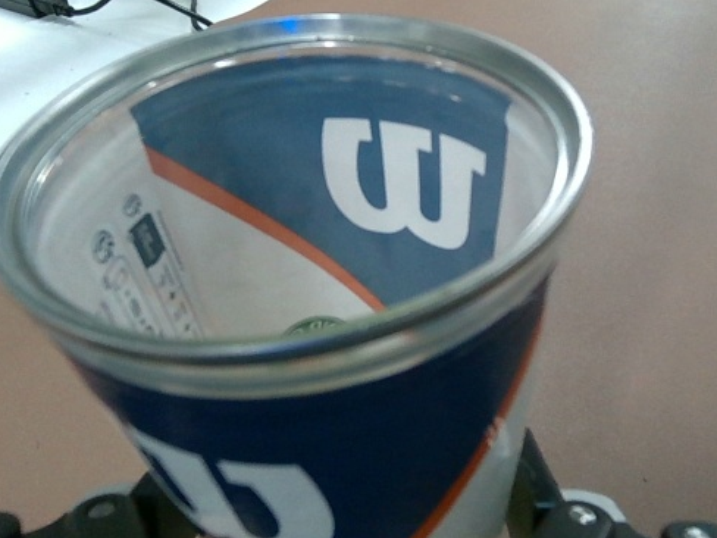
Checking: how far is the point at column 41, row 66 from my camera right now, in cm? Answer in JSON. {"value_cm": 57.9}
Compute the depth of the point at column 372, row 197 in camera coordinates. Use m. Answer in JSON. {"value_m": 0.158}
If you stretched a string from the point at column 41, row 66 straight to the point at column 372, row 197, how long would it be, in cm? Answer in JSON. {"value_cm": 55.8}
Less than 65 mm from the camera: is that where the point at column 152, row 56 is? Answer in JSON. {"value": false}
